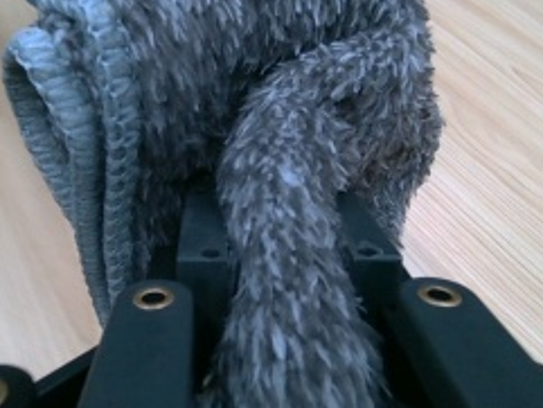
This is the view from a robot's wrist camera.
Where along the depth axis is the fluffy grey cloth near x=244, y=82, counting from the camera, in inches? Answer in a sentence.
The estimated depth of the fluffy grey cloth near x=244, y=82 from the camera is 3.7 in.
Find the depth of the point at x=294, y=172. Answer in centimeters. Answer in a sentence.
The point at x=294, y=172 sits 8.3 cm from the camera.
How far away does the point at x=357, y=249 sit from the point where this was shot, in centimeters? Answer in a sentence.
From the lens, the point at x=357, y=249 is about 8.0 cm away.
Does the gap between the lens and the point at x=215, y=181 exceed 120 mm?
No.
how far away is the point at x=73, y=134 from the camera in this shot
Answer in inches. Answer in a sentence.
Looking through the camera, the point at x=73, y=134 is about 3.3 in away.
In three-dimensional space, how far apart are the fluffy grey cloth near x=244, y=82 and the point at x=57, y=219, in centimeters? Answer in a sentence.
A straight line from the fluffy grey cloth near x=244, y=82 to the point at x=57, y=219 would be 15.0 cm long.
